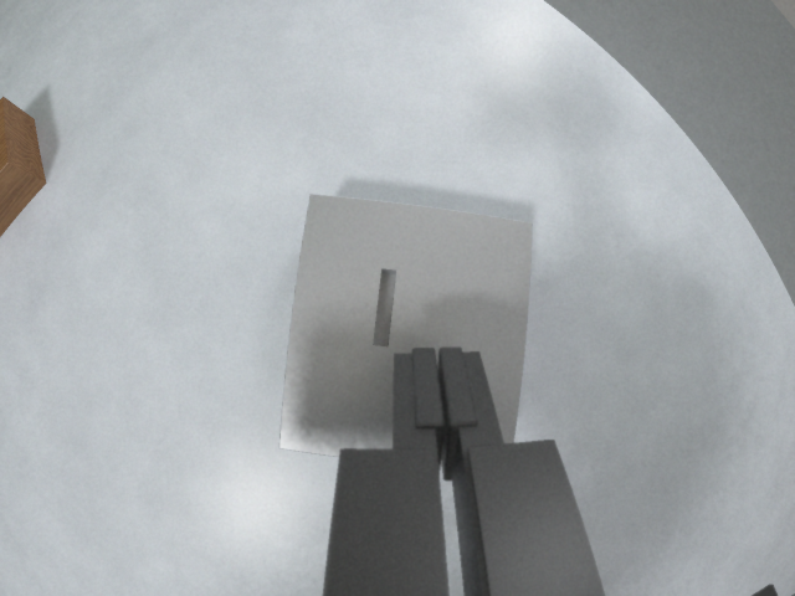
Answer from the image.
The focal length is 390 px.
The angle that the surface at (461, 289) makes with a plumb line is 90°.
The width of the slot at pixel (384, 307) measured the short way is 0.006 metres.
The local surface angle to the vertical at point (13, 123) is 0°.
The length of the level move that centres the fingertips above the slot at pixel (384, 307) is 0.028 metres.
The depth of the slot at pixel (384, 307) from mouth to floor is 0.010 metres.
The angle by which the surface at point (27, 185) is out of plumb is 0°.
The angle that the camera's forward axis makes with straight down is 7°.
